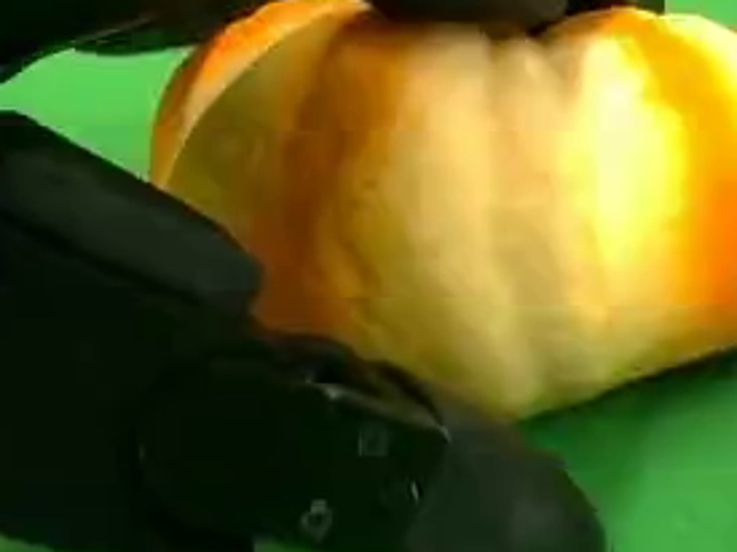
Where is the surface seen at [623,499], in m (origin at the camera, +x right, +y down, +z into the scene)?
(0.031, 0.027, 0.127)

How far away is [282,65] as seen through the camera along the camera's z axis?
0.427 ft

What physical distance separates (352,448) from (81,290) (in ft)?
0.087

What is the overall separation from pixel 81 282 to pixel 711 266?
0.253 feet

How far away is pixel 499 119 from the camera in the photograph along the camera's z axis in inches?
4.83

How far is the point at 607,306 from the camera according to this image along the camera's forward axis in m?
0.124

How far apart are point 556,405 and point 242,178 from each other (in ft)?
0.160

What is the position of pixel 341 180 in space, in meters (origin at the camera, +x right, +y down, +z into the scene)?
(-0.003, -0.011, 0.124)

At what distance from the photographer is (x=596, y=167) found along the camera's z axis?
0.123 metres

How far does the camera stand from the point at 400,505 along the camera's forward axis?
0.095 meters

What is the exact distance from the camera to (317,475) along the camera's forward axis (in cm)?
9.2

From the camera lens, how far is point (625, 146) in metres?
0.124

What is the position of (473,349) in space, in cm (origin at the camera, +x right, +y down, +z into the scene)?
(1.2, 0.9, 12.5)

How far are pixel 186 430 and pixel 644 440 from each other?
0.225 ft

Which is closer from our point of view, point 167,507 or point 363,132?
point 167,507

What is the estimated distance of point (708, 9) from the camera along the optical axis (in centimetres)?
21.7

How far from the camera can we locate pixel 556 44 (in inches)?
5.05

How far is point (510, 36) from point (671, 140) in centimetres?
2.3

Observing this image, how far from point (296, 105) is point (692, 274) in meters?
0.052
